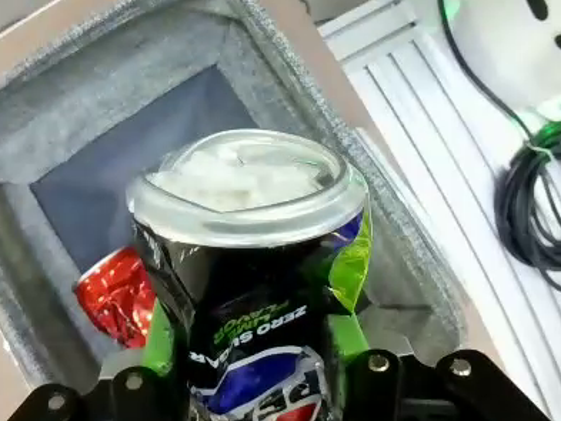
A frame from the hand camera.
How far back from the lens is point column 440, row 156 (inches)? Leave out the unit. 19.9
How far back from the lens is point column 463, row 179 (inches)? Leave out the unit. 20.0
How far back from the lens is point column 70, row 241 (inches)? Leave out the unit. 13.5
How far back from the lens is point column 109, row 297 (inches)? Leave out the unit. 11.8
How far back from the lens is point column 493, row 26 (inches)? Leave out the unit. 16.9
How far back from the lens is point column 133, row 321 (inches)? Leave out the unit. 12.0
